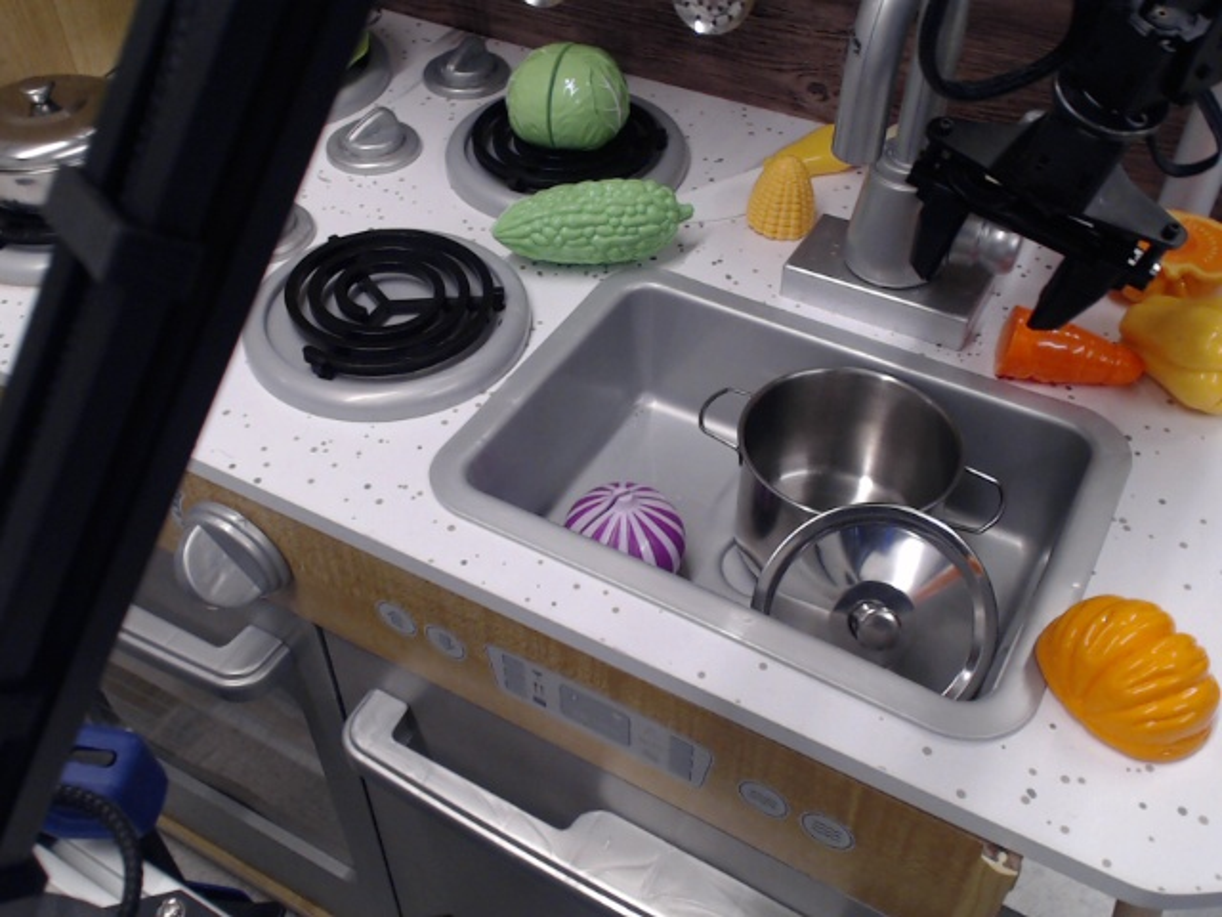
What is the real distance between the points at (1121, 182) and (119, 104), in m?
0.39
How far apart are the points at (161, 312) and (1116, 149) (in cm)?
35.4
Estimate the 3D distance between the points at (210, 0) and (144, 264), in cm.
3.5
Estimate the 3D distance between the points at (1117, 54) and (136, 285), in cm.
33.8
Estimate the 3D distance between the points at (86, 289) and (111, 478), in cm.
2.8
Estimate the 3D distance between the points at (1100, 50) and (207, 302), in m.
0.33
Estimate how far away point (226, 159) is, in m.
0.16
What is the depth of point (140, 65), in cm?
15.6
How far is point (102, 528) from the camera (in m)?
0.17
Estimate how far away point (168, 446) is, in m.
0.17
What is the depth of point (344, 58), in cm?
16.0
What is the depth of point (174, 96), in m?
0.15
